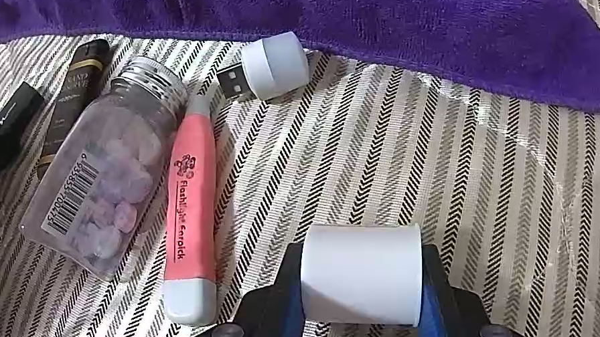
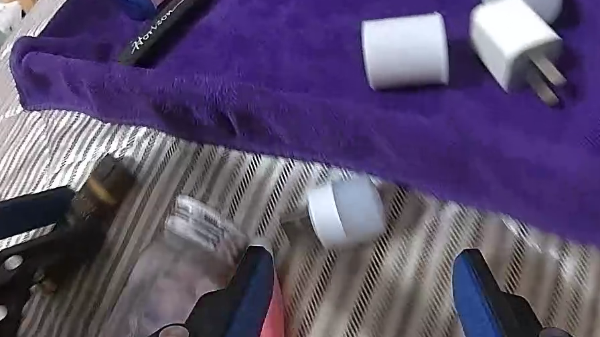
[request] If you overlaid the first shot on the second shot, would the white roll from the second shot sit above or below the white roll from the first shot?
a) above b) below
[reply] a) above
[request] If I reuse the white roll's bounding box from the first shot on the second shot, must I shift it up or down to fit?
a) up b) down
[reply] a) up
